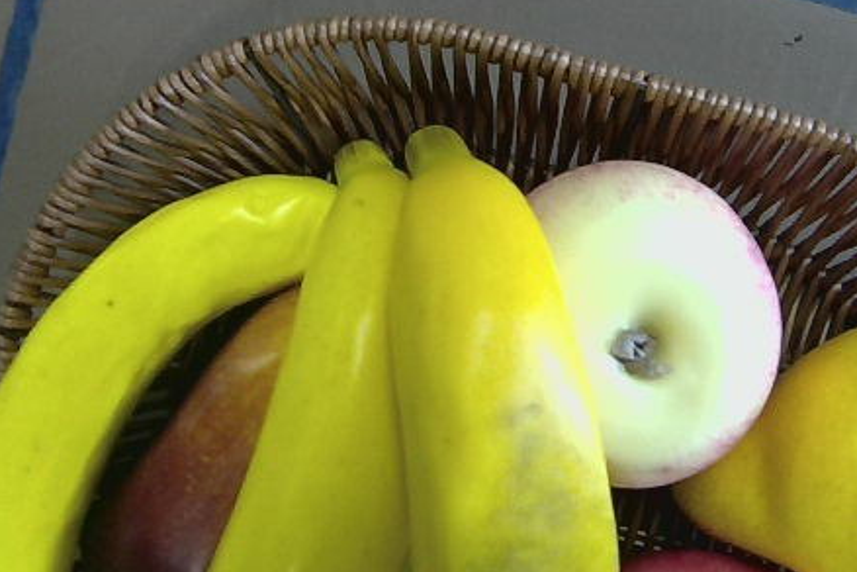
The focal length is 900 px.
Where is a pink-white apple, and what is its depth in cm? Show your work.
Position in the image: (674, 300)
Endpoints: (629, 160), (716, 461)
Apparent size = √((716 − 629)² + (461 − 160)²) = 313 px
True size ≈ 7.4 cm
Depth = focal length × true size / apparent size = 900 × 7.4 / 313 = 21.3 cm
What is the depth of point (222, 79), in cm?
25.1
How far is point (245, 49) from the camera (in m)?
0.246
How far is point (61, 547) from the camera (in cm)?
23.9
